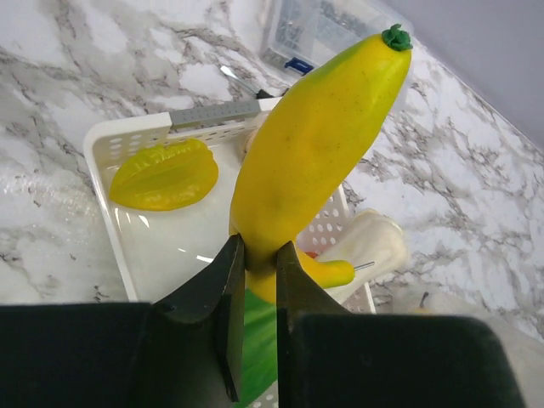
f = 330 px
Question: So how far away from us is the spot at (165, 173) in this picture? Tell me briefly.
Answer: It's 11.2 inches away.

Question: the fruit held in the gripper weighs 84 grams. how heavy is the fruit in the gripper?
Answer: it weighs 84 grams.

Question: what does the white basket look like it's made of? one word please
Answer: plastic

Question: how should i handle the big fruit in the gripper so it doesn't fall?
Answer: keep a firm, steady grip on it and lower it slowly before letting go.

Question: How far apart are the yellow banana at (319, 144) and the spot at (165, 173) in real space, point to point? Tell me briefly.
Answer: About 8.4 inches apart.

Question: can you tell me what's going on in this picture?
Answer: a black gripper is holding a large yellow fruit with a green tip above a white basket with other items in it, on a marble-patterned surface.

